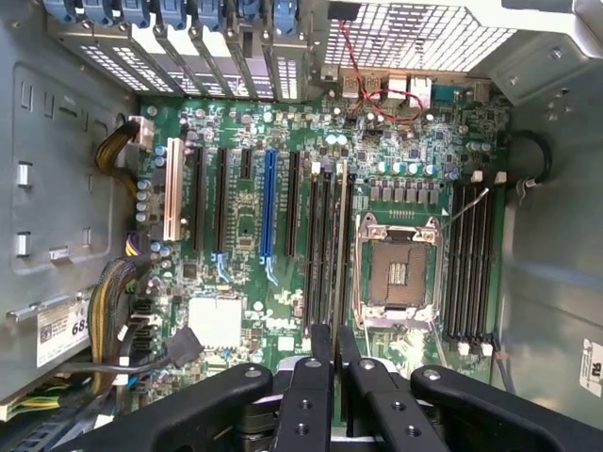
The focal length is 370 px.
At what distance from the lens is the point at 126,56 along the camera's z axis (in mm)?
238

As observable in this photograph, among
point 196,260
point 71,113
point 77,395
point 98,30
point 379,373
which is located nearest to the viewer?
point 379,373

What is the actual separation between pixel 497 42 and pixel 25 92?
278 millimetres

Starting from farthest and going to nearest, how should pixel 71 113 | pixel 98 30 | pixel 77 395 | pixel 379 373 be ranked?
pixel 77 395
pixel 71 113
pixel 98 30
pixel 379 373

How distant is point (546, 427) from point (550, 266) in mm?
234

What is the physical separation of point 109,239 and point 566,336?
0.34 metres

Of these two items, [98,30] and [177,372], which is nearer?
[98,30]

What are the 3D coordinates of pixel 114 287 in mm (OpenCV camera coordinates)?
(-122, 38, 242)

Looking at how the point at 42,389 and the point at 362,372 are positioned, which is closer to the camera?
the point at 362,372

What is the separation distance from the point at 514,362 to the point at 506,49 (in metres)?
0.24

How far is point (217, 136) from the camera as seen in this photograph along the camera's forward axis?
317mm

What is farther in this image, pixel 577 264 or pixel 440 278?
pixel 440 278

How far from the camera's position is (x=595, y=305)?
0.23m

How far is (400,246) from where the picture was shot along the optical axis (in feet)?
1.06

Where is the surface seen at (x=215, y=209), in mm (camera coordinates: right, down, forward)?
(-72, -18, 314)

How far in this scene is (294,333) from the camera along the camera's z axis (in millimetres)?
324

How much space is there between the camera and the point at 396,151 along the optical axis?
32.0cm

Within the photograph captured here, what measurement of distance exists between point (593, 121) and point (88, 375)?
384 mm

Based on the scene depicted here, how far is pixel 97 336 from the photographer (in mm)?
244

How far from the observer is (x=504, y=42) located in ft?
0.75

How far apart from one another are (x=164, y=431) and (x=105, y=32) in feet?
0.73

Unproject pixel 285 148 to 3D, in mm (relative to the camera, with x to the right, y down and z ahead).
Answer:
(-13, -70, 318)

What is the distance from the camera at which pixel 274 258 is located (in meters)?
0.32
